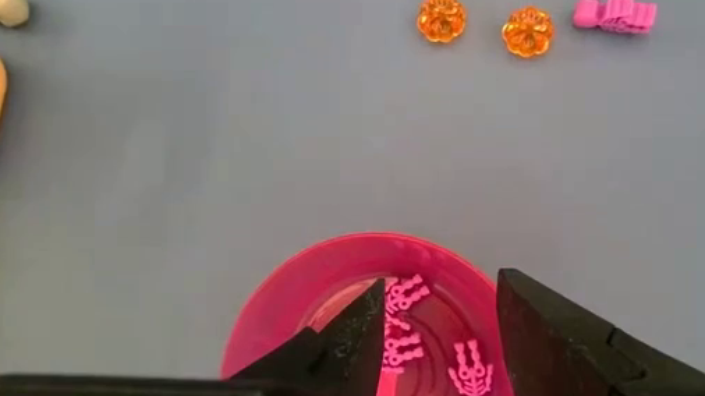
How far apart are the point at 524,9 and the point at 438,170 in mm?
89

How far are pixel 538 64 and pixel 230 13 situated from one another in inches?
6.43

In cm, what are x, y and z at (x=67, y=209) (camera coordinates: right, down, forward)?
(-14.9, 0.6, 24.8)

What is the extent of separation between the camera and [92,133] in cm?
25.4

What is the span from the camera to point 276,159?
23.1 cm

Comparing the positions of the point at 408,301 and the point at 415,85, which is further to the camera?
the point at 415,85

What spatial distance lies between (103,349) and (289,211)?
11.6 cm

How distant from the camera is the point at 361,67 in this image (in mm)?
231

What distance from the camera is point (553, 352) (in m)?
0.071

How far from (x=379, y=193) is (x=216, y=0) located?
0.460 ft

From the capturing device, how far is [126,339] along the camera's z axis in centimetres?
23.0

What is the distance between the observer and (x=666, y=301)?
0.186m

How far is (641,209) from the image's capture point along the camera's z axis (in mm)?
194

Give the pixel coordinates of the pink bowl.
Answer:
(287, 335)

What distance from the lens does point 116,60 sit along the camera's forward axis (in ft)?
0.849

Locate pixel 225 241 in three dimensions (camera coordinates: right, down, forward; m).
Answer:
(-0.063, 0.022, 0.229)
